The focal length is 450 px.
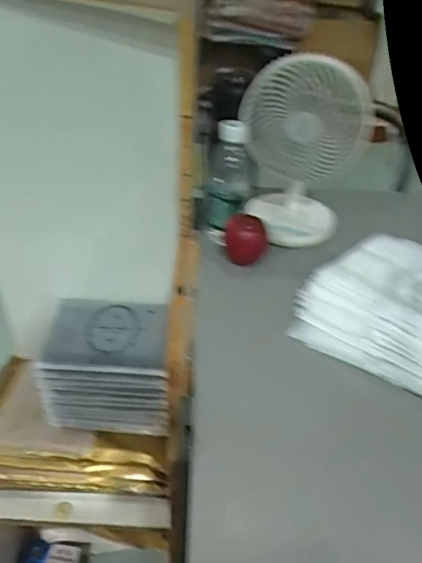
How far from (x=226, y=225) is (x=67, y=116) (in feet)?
1.181

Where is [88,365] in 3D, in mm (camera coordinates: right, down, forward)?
(-197, 135, 717)

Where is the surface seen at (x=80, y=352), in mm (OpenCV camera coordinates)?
(-214, 116, 730)

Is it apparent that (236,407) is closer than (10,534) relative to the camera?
Yes

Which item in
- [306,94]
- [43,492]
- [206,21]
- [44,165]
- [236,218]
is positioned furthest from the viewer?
[206,21]

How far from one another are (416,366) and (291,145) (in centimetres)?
31.6

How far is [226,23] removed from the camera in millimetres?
2286

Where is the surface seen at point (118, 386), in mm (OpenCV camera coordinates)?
(-152, 172, 733)

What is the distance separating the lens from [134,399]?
2.477 ft

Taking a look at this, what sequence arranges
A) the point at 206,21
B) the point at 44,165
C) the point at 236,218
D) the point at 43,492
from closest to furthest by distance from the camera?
the point at 236,218, the point at 43,492, the point at 44,165, the point at 206,21

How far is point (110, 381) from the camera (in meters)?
0.727

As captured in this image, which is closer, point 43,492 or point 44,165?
point 43,492

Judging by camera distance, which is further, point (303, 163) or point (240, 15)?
point (240, 15)

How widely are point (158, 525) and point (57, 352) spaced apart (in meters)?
0.327

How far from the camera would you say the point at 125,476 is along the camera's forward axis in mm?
751

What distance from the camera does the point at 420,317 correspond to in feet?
1.837

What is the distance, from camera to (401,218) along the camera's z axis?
90.8 centimetres

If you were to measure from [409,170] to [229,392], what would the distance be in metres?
0.585

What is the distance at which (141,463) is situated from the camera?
0.760 m

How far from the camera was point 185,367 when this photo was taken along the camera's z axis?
0.498 meters

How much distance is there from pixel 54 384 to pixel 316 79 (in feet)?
1.965

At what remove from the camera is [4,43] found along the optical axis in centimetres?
48.3

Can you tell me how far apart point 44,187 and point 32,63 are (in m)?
0.447
